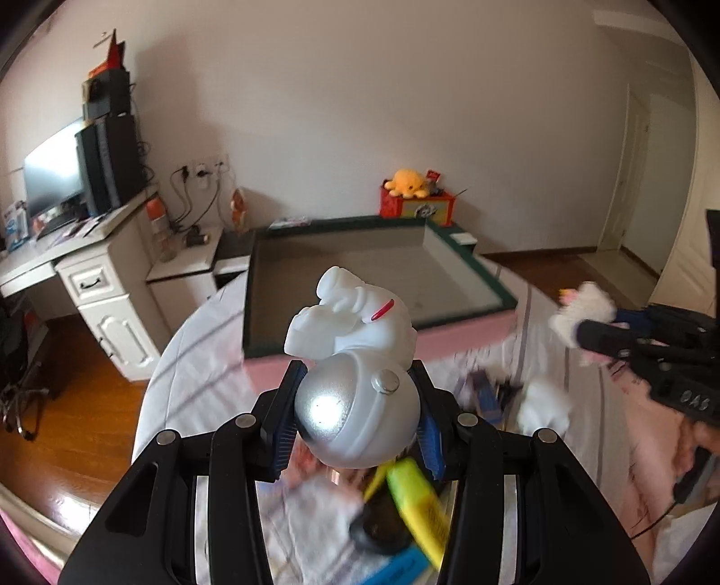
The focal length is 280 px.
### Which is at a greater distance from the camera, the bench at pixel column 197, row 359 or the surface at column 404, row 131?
surface at column 404, row 131

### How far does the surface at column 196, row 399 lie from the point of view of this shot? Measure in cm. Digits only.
22.1

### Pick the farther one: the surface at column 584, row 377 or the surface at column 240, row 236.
surface at column 240, row 236

